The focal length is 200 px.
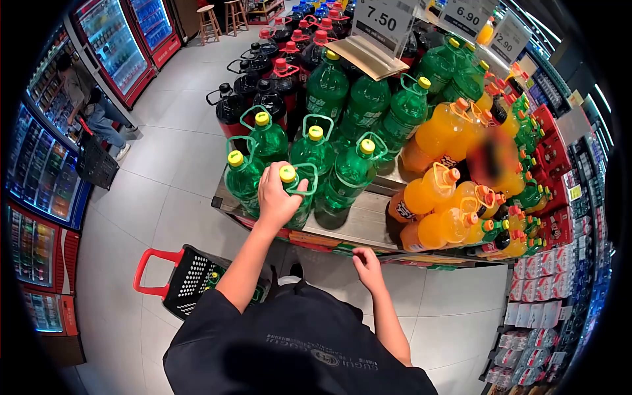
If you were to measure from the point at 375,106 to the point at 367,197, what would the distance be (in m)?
0.350

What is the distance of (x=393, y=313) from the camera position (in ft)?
1.384

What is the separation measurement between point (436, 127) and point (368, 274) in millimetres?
423

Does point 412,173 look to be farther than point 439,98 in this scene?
Yes

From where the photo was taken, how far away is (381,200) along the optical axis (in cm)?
71.9

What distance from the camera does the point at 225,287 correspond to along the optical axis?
355 millimetres

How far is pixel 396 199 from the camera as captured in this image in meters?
0.611

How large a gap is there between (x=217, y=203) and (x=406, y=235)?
667 mm

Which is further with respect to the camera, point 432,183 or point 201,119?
point 201,119

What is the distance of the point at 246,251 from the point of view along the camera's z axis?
0.364 m

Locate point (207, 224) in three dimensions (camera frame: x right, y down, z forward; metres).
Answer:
(-0.859, 0.239, 1.429)

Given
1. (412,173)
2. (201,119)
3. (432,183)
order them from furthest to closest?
(201,119) → (412,173) → (432,183)

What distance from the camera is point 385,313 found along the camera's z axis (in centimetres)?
41.9

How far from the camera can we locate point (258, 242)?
363mm

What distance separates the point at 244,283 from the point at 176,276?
687 mm

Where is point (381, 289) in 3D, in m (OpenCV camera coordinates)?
(0.167, 0.241, 0.447)

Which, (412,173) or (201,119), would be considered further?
(201,119)

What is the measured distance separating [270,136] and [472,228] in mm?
667

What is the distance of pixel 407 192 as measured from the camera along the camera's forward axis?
1.808 feet

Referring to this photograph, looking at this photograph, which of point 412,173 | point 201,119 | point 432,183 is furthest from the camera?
point 201,119

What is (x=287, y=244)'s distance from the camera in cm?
140.8

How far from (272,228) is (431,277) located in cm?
170.0

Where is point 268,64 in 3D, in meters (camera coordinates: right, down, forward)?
(-0.161, -0.448, 0.579)
